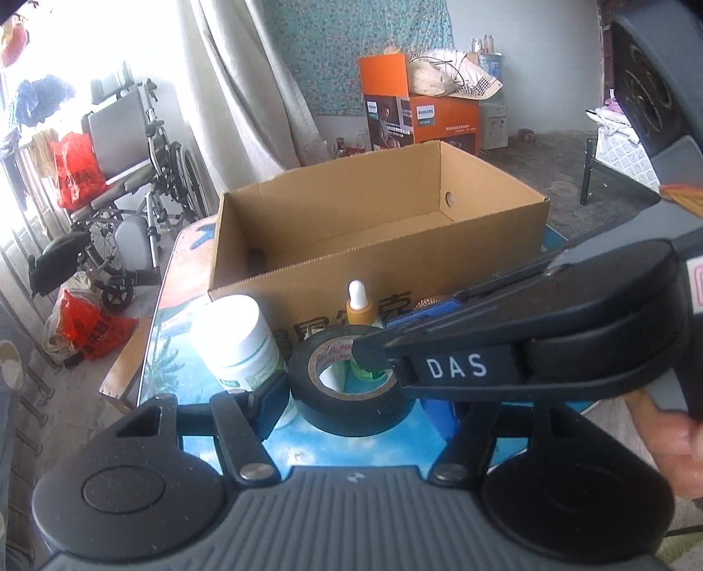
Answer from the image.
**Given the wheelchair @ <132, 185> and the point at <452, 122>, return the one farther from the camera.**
point at <452, 122>

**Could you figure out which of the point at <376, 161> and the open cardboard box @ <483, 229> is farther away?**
point at <376, 161>

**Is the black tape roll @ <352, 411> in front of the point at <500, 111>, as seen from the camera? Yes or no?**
Yes.

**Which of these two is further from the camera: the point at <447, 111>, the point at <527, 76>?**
point at <527, 76>

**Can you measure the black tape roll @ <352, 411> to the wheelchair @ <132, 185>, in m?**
1.380

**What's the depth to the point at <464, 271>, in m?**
0.287

